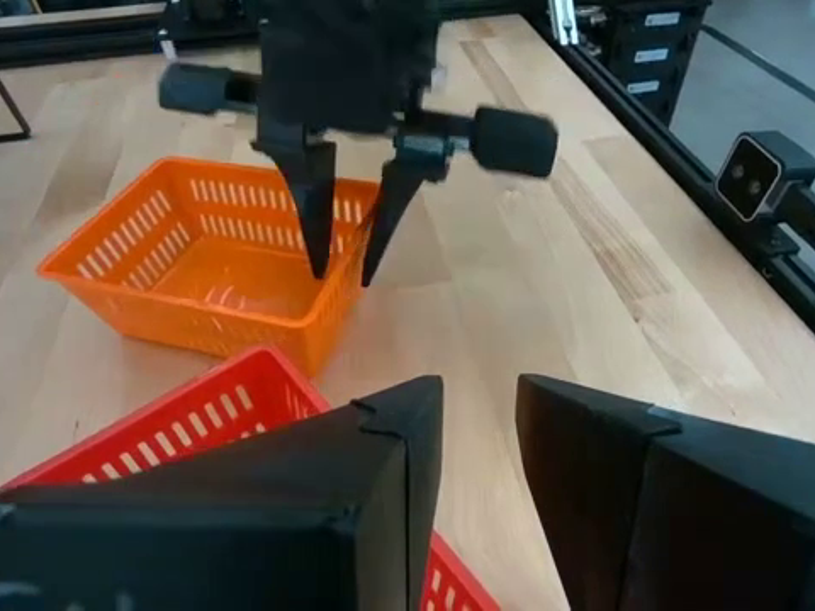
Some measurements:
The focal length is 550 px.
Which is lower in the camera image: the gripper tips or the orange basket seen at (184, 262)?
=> the gripper tips
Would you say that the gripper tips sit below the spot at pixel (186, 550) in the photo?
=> no
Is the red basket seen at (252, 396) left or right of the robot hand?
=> left
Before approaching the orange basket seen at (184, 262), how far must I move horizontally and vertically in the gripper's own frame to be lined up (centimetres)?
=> left: 17.4 cm, down: 3.8 cm
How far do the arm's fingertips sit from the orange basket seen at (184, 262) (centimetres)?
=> around 31.2 cm
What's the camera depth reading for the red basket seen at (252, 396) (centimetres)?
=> around 23.9 cm
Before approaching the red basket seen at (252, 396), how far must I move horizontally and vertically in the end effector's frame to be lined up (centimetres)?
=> left: 8.7 cm, down: 6.1 cm
